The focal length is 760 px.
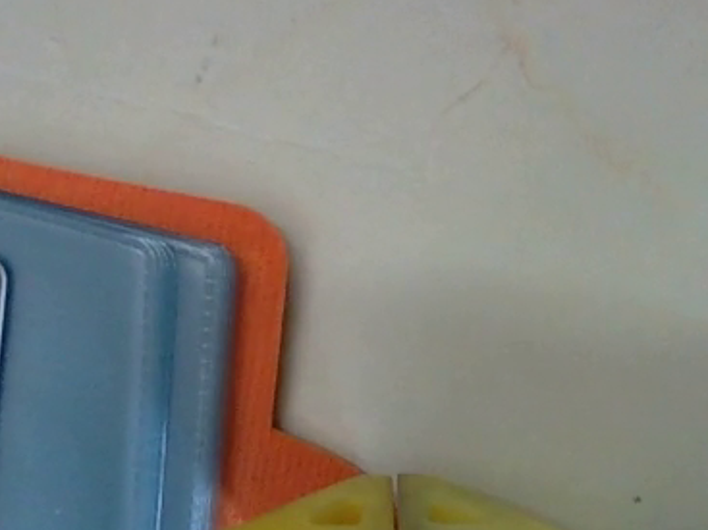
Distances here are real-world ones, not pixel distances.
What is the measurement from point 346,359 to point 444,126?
33 millimetres

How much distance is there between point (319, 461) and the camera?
10.0 cm

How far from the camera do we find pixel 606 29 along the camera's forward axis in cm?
8.1

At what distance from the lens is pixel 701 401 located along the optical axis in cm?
8.5

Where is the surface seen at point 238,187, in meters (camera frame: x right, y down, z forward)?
(-0.015, -0.010, 0.100)

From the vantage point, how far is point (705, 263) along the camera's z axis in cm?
8.2

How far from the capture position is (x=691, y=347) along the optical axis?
84 millimetres

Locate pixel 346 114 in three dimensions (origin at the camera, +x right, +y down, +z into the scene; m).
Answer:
(-0.001, -0.019, 0.093)

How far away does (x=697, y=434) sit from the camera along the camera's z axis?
86mm

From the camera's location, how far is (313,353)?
0.100 meters

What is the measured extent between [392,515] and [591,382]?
0.028 meters

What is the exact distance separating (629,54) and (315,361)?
5.4 centimetres

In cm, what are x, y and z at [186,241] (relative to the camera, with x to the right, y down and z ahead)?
(-2.1, -0.3, 9.7)

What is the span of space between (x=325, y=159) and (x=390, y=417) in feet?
0.112

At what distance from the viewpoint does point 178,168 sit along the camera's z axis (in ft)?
0.337

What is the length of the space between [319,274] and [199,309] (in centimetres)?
1.6

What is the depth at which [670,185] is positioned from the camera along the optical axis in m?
0.082
